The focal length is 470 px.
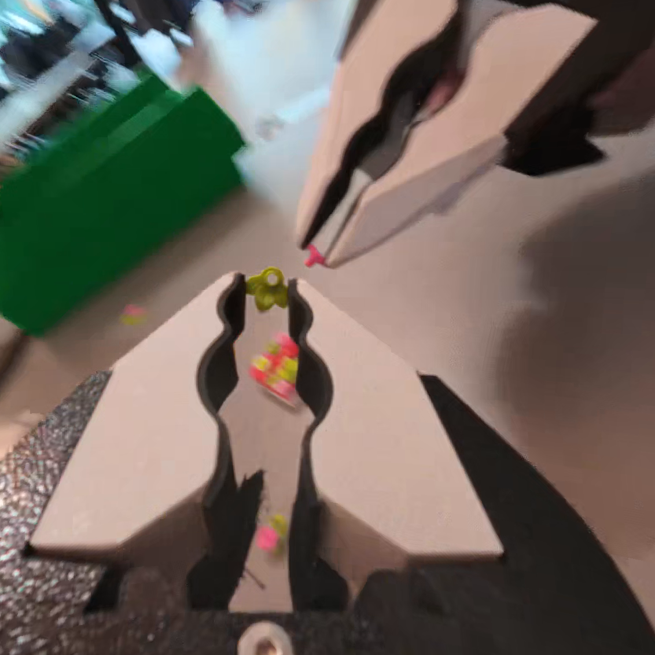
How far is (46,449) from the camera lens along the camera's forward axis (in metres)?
0.071

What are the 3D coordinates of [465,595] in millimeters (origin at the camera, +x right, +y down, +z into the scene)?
(16, 34, 62)

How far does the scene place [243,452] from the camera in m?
0.244

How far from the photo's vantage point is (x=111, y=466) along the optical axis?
7.1 cm

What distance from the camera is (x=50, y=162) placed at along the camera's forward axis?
0.509 metres

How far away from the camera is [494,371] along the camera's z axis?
0.734 feet

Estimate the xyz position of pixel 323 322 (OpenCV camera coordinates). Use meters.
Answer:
(-0.002, -0.001, 0.112)

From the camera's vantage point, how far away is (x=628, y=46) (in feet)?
0.478

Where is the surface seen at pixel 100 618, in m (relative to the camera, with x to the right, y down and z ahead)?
(-0.026, 0.033, 0.049)

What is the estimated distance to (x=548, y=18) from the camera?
0.152 metres

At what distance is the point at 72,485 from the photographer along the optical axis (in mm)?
67

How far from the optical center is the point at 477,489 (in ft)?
0.250
